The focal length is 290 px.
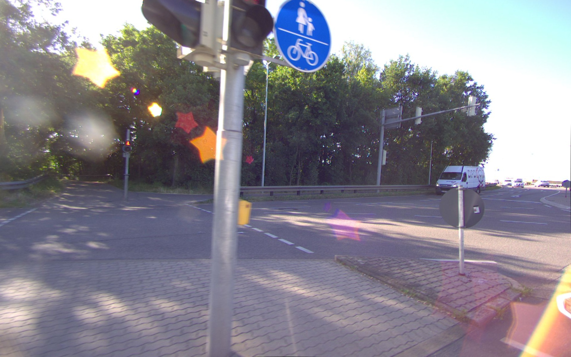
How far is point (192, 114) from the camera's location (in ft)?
56.6

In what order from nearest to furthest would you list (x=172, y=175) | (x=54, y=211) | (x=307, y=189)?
(x=54, y=211)
(x=172, y=175)
(x=307, y=189)

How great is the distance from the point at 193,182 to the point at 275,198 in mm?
6343

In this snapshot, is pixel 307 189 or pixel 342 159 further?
pixel 342 159

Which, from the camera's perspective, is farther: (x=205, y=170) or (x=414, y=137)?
(x=414, y=137)

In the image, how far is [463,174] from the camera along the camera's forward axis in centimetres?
2520

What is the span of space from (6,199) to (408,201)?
1825 cm

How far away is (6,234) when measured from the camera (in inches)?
233

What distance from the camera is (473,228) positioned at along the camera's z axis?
8335 millimetres

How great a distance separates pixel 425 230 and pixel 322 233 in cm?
308

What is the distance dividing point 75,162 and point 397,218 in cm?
5218

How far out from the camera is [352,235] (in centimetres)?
693

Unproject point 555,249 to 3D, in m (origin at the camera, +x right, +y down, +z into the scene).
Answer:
(5.80, 1.44, 6.35)

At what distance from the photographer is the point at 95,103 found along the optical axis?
904 inches

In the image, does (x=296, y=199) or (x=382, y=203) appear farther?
(x=296, y=199)

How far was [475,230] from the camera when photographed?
8.30m

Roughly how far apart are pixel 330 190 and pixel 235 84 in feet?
61.5

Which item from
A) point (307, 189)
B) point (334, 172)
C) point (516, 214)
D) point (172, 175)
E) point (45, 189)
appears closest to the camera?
point (516, 214)

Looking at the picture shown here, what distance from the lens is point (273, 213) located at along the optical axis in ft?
34.0

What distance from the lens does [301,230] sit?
7.49 metres

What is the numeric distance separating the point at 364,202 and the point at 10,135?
56.3ft

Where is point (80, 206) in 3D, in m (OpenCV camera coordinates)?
(-8.07, 0.97, 11.39)

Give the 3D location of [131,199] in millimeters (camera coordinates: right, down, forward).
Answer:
(-7541, 864, 14128)
